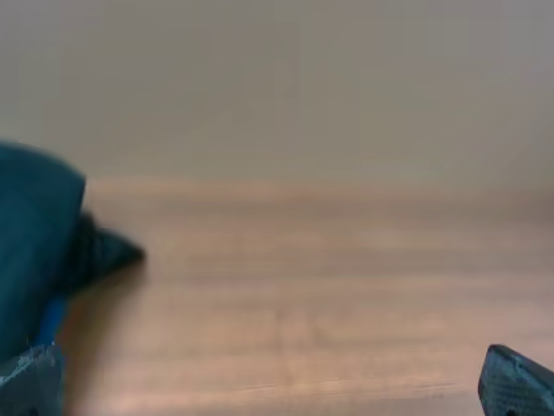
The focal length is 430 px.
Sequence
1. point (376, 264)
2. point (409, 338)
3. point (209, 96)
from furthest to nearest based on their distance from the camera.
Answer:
point (209, 96)
point (376, 264)
point (409, 338)

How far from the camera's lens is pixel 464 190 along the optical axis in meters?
0.687

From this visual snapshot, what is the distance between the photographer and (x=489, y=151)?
676 mm

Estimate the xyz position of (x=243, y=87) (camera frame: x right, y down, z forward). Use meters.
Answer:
(-0.045, -0.158, 0.569)

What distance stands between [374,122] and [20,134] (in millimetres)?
479

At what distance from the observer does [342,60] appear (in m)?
0.571

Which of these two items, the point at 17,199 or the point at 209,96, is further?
the point at 209,96

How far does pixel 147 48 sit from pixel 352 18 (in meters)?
0.258

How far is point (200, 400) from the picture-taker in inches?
11.66

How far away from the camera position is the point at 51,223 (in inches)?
12.47

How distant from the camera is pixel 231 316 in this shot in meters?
0.374

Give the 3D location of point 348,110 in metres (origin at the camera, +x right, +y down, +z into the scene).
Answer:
(0.100, -0.137, 0.607)

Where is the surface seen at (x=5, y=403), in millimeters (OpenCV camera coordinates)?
(-48, 34, 75)

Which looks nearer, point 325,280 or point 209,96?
point 325,280

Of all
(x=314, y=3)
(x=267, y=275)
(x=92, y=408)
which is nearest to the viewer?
(x=92, y=408)

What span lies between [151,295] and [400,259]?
0.893 ft

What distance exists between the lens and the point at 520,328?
39.9cm

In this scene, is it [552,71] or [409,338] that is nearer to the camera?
[409,338]

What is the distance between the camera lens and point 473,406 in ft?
1.034

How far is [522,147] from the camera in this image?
68.2 centimetres

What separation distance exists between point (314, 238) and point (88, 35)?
0.360 meters

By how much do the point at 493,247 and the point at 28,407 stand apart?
1.804ft

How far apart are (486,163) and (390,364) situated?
46.4cm
